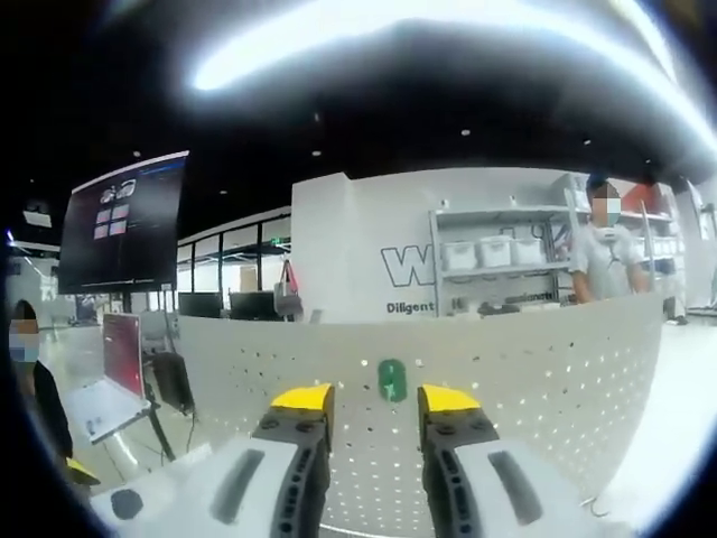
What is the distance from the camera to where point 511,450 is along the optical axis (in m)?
0.044

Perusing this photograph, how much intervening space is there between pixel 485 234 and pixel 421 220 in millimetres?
768

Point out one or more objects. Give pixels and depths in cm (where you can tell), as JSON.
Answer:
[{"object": "plate", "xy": [538, 370], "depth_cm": 17.2}, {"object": "red laptop", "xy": [112, 370]}, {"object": "dark screen", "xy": [123, 225]}, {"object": "hook", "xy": [391, 379], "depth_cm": 20.4}, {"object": "person", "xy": [605, 252]}]

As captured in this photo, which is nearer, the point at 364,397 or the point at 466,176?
the point at 364,397

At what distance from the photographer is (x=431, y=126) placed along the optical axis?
6.754ft

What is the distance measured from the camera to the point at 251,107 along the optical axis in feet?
5.114

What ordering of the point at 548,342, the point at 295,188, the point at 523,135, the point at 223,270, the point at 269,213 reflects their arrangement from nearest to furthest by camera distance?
the point at 548,342
the point at 523,135
the point at 295,188
the point at 269,213
the point at 223,270

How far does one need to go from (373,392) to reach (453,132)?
2673 millimetres

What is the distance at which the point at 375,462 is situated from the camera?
20.4cm

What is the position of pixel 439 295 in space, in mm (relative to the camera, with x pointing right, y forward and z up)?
(615, 2133, -186)

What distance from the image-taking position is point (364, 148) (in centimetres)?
242.8

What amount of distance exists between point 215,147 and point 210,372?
2.781m

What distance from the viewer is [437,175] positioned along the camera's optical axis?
8.759 ft

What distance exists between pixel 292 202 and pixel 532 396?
3.205 meters

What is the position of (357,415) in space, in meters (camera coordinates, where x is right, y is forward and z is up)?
(-0.015, 0.210, -0.142)

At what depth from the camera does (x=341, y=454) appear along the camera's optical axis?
0.213m

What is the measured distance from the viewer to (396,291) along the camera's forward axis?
273.0cm

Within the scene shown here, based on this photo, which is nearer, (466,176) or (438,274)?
(438,274)
